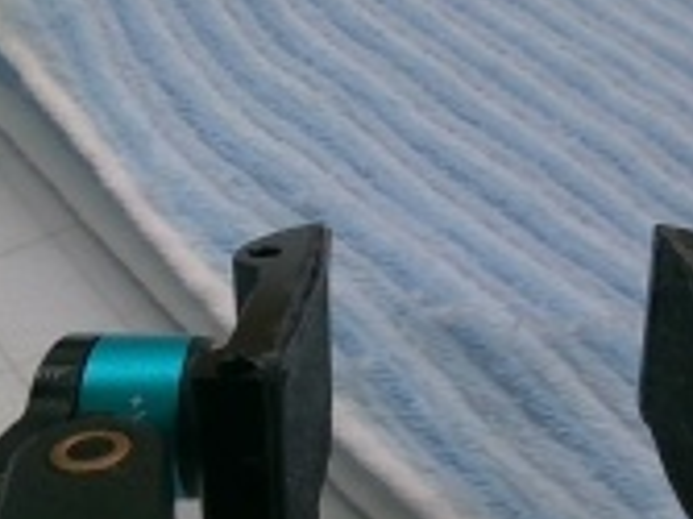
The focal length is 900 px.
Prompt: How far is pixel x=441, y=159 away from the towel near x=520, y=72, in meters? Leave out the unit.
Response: 0.049

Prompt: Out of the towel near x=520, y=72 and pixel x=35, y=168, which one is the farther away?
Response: towel near x=520, y=72

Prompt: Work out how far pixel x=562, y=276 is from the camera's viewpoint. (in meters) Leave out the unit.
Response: 0.187

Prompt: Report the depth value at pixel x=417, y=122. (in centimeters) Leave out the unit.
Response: 21.6

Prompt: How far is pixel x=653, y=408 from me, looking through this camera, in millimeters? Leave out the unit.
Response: 106

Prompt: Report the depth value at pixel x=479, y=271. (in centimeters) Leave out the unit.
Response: 18.1

